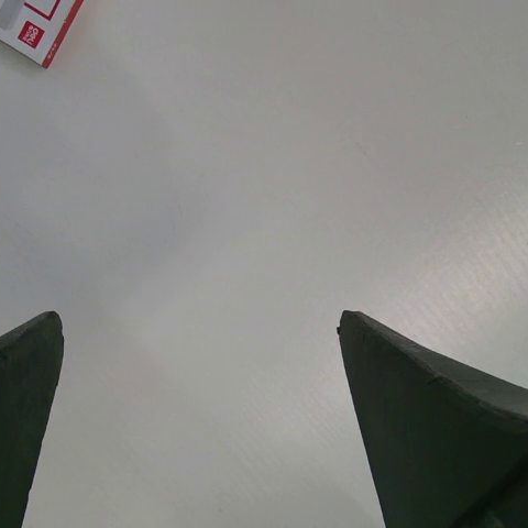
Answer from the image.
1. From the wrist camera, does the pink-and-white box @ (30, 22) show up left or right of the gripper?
left
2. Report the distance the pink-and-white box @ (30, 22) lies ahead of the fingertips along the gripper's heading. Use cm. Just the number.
15.5
